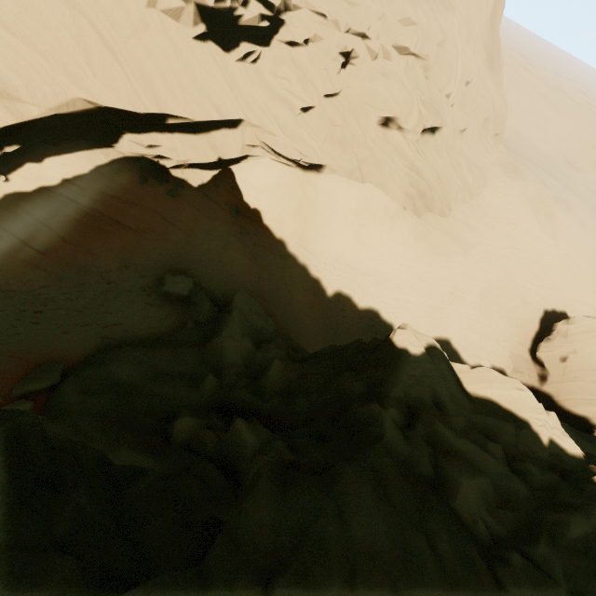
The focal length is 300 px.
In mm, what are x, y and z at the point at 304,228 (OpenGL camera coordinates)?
(459, 5256, -22578)

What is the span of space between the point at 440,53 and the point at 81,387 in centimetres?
2919

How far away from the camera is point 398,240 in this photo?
25.6 metres

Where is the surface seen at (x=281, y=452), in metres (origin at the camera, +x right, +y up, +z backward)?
(-0.45, -4.23, -8.19)

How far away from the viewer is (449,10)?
2028 cm

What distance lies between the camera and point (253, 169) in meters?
20.2

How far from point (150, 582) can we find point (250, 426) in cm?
607

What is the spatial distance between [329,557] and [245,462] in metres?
5.12

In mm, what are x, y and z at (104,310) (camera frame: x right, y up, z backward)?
(-8597, -559, -13258)

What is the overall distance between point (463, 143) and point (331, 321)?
2381 centimetres

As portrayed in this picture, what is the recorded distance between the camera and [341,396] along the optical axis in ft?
29.5

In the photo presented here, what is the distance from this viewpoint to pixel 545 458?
321 inches

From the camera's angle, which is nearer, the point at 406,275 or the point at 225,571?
the point at 225,571

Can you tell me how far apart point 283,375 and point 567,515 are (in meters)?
7.68

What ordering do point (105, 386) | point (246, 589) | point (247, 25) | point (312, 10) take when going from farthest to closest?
point (312, 10)
point (247, 25)
point (105, 386)
point (246, 589)

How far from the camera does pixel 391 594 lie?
367 centimetres

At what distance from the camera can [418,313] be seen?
80.4ft

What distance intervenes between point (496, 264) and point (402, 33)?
2076cm

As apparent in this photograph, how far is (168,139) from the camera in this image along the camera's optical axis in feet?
52.7

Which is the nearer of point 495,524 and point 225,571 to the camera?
point 225,571

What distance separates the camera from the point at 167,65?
13844 millimetres

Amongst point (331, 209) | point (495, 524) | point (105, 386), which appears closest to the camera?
point (495, 524)

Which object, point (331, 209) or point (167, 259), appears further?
point (331, 209)
